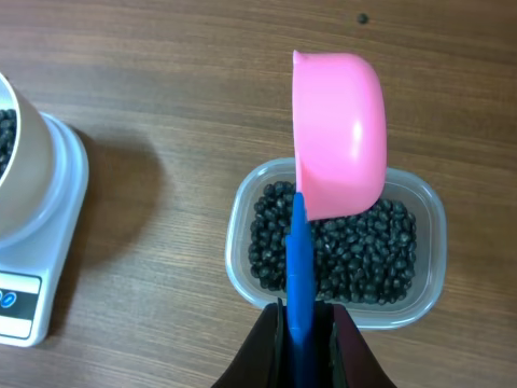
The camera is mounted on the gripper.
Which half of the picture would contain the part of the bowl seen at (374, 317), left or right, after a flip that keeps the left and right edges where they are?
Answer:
right
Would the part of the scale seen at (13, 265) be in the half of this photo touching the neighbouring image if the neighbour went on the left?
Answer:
yes
